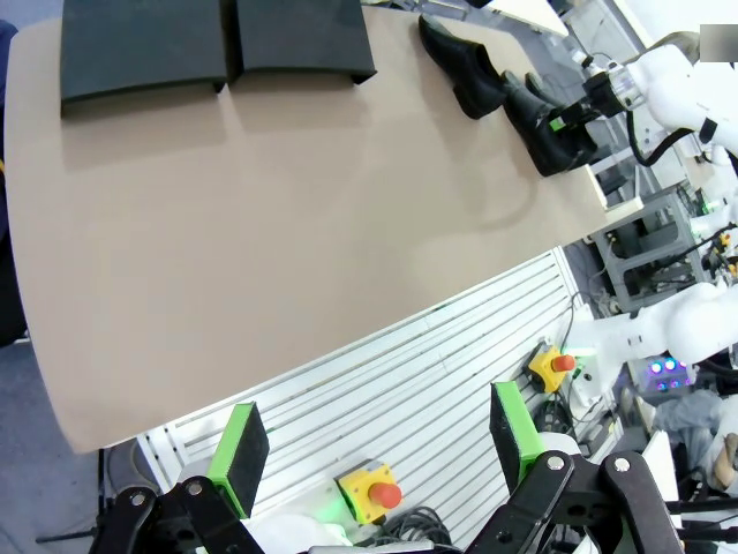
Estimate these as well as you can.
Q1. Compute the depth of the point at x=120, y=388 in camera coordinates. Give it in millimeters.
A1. The camera is 379 mm from the point at x=120, y=388.

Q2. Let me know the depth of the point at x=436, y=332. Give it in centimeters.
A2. Roughly 77.7 cm.

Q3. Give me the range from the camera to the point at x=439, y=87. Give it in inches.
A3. The depth is 29.8 in.

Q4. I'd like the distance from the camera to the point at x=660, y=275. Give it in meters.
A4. 2.443 m from the camera.

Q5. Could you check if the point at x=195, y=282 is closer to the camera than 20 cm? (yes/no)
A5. no

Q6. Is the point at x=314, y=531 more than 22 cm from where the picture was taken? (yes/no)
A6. yes

